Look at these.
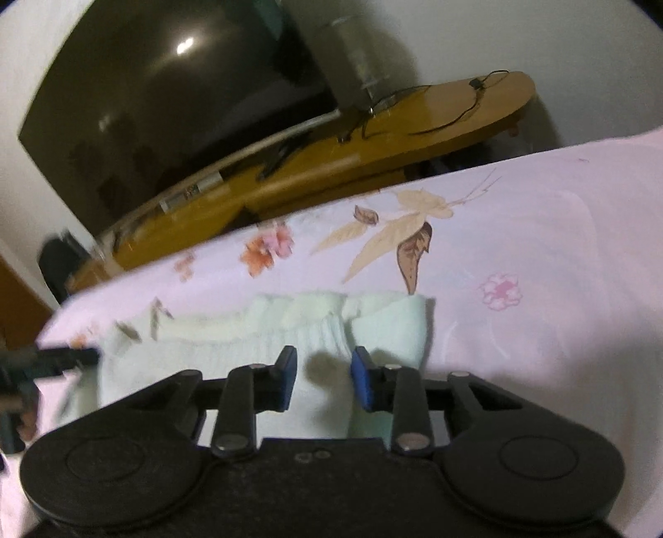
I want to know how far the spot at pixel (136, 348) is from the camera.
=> The range from the camera to the spot at pixel (136, 348) is 10.8 inches.
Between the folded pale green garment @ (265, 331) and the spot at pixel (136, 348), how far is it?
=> The distance separating the spot at pixel (136, 348) and the folded pale green garment @ (265, 331) is roughly 6.8 inches.
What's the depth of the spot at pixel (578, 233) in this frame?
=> The z-distance from the camera to the spot at pixel (578, 233) is 5.9 inches.
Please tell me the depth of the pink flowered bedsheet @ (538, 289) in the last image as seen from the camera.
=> The camera sees the pink flowered bedsheet @ (538, 289) in the last image at a depth of 5.7 inches.
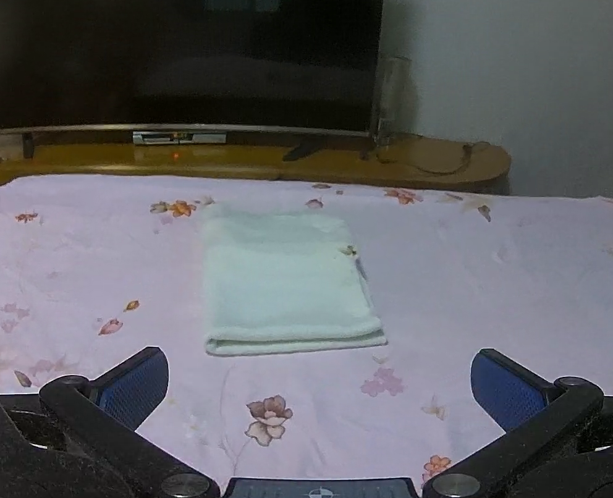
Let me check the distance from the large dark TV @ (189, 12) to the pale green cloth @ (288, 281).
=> Measured point to point, the large dark TV @ (189, 12) and the pale green cloth @ (288, 281) are 34.5 inches apart.
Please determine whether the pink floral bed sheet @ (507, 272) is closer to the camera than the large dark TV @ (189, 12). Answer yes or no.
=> Yes
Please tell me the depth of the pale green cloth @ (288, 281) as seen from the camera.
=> From the lens, the pale green cloth @ (288, 281) is about 22.7 inches away.
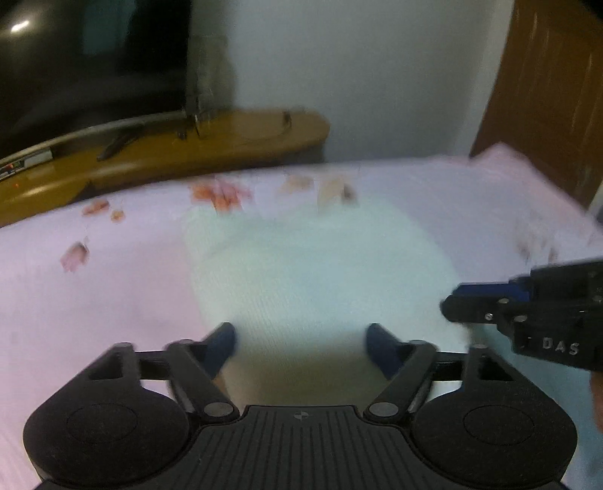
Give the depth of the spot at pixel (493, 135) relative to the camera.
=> Seen from the camera, the spot at pixel (493, 135) lies at a depth of 49.7 inches.
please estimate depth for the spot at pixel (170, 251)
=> Relative to the camera, the spot at pixel (170, 251) sits at a depth of 9.2 inches.
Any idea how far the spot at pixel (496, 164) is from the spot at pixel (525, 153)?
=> Straight-line distance, the spot at pixel (496, 164) to the spot at pixel (525, 153): 35.6 inches.
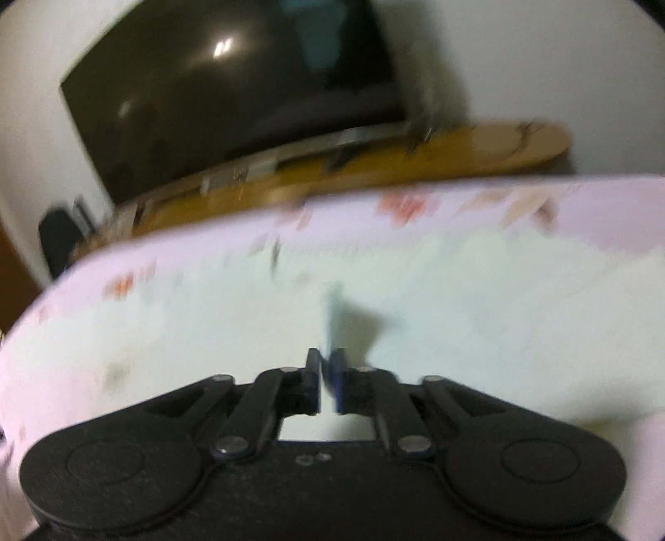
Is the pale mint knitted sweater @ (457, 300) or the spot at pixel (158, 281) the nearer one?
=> Comparing the pale mint knitted sweater @ (457, 300) with the spot at pixel (158, 281), the nearer to the camera is the pale mint knitted sweater @ (457, 300).
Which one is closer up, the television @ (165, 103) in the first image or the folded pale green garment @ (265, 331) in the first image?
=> The nearer to the camera, of the television @ (165, 103) in the first image and the folded pale green garment @ (265, 331) in the first image, is the folded pale green garment.
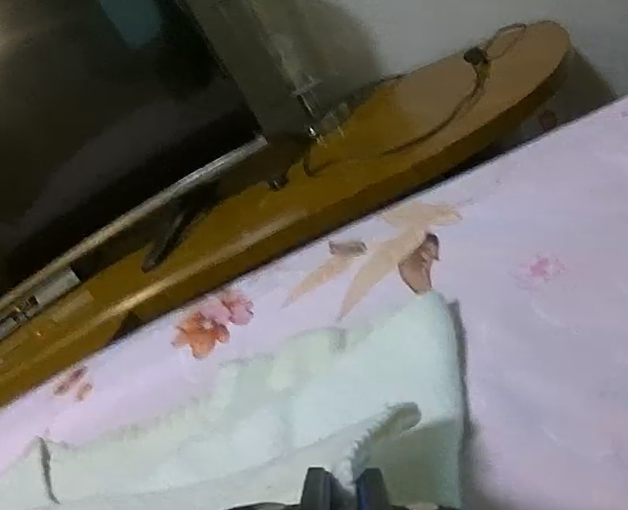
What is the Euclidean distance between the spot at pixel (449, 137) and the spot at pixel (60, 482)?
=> In the real scene, the spot at pixel (449, 137) and the spot at pixel (60, 482) are separated by 21.9 inches, point to point.
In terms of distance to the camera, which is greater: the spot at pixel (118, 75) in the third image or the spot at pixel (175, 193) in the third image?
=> Comparing how far the spot at pixel (118, 75) in the third image and the spot at pixel (175, 193) in the third image are from the camera, the farther is the spot at pixel (118, 75) in the third image.
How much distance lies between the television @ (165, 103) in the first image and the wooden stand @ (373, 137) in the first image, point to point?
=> The real-world distance between the television @ (165, 103) in the first image and the wooden stand @ (373, 137) in the first image is approximately 21.8 inches.
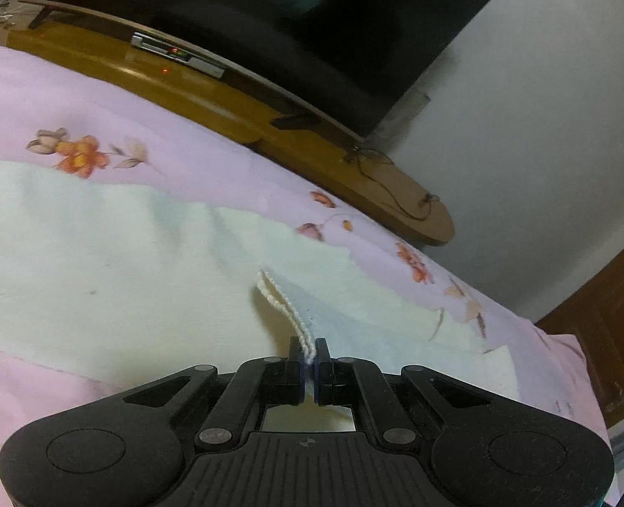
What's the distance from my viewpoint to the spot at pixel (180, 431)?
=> The distance from the camera to the spot at pixel (180, 431) is 2.4 inches.
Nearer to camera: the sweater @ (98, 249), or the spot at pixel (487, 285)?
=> Between the sweater @ (98, 249) and the spot at pixel (487, 285), the one that comes first in depth is the sweater @ (98, 249).
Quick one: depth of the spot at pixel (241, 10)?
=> The camera sees the spot at pixel (241, 10) at a depth of 21.2 inches.
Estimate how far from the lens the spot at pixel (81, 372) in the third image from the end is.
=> Measured from the camera, the spot at pixel (81, 372) in the third image from the end is 9.9 inches away.
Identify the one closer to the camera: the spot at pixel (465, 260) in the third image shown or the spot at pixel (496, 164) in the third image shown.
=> Comparing the spot at pixel (465, 260) in the third image shown with the spot at pixel (496, 164) in the third image shown, the nearer to the camera is the spot at pixel (465, 260) in the third image shown.
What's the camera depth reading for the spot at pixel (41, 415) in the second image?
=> Measured from the camera, the spot at pixel (41, 415) in the second image is 3.2 inches away.
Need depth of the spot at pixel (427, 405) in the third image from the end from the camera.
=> The distance from the camera to the spot at pixel (427, 405) in the third image from the end comes out to 3.1 inches.
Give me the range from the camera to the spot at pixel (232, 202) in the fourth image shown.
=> The camera sees the spot at pixel (232, 202) in the fourth image shown at a depth of 31.2 inches.
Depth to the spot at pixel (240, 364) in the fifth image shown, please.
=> The spot at pixel (240, 364) in the fifth image shown sits 12.7 inches from the camera.
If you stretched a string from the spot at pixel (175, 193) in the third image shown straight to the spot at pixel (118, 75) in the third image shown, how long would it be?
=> The distance from the spot at pixel (175, 193) in the third image shown to the spot at pixel (118, 75) in the third image shown is 18.8 inches.
